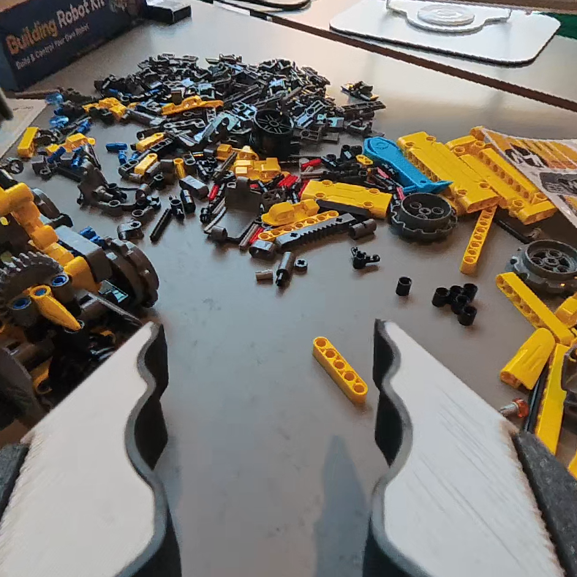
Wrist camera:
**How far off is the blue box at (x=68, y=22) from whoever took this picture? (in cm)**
That's 51.8 cm.

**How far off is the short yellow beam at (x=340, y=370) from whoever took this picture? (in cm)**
That's 22.5 cm.

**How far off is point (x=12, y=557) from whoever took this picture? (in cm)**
That's 6.3 cm.

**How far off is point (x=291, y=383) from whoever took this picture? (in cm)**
That's 22.9 cm.

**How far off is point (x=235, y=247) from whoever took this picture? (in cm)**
That's 30.9 cm.

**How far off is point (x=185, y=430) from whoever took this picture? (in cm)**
That's 20.8 cm.

